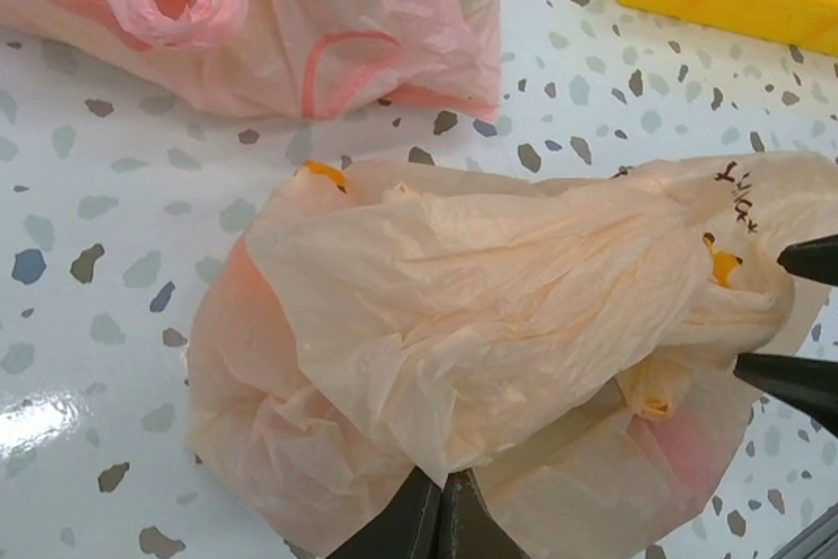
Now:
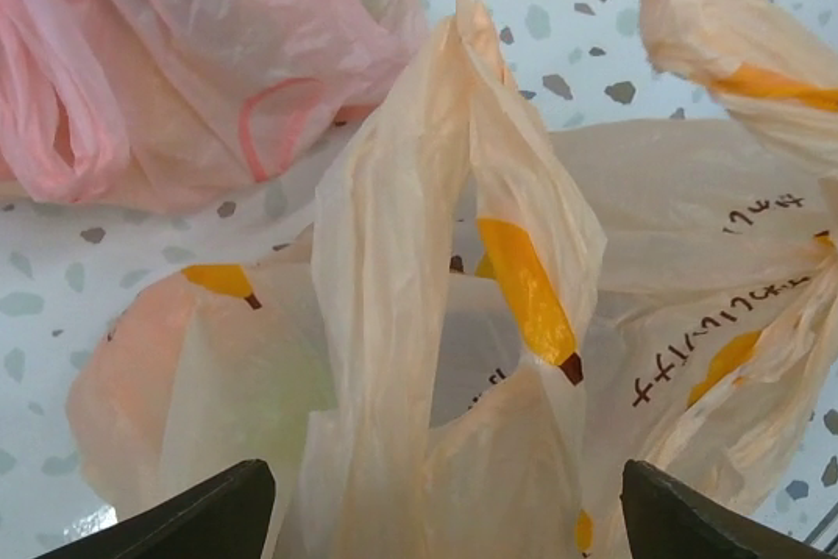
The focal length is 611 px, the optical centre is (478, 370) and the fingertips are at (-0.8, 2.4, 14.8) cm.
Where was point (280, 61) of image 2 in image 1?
[375, 11]
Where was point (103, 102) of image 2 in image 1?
out of view
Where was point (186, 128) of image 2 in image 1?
[259, 36]
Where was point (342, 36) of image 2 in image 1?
[439, 15]
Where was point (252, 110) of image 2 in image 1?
[327, 45]
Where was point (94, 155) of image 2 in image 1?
[216, 8]
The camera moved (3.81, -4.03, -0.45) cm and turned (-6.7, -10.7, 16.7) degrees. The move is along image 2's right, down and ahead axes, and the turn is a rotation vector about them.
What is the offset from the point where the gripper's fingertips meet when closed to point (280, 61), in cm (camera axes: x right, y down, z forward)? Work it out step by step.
Same point in image 1: (375, 11)
Lens distortion: small
Without the rotation = (375, 11) rotated by (6.7, 10.7, -16.7) degrees = (372, -47)
Shift in y = -47 - 61 = -108 px
Pixels from centre = -47 - 370 = -417 px
Depth = (focal length * move down - pixels from centre * move ahead) / shift = (611 * (-4.03) - (-417) * (-0.45)) / (-108) = (-2462.33 - 187.65) / (-108) = -2649.98 / (-108) = 24.5 cm
Right of the camera = (x - centre x) * depth / focal length = (280 - 478) * 24.5 / 611 = -7.9 cm
Down from the camera = (y - centre y) * depth / focal length = (61 - 370) * 24.5 / 611 = -12.4 cm
From the fingertips = (right, down, depth) - fingertips = (-7.9, -12.4, 24.5) - (-0.8, 2.4, 14.8) = (-7.1, -14.8, 9.7) cm
Would closing now pinch that exact spot? no
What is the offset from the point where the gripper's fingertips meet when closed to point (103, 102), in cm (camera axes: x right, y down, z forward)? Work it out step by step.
Same point in image 1: out of view, so can't triangulate
Estimated depth ~ 18.5 cm
Right of the camera ~ -11.5 cm
Down from the camera ~ -8.2 cm
From the fingertips = (right, down, depth) - fingertips = (-11.5, -8.2, 18.5) - (-0.8, 2.4, 14.8) = (-10.7, -10.6, 3.7) cm
Would closing now pinch that exact spot? no
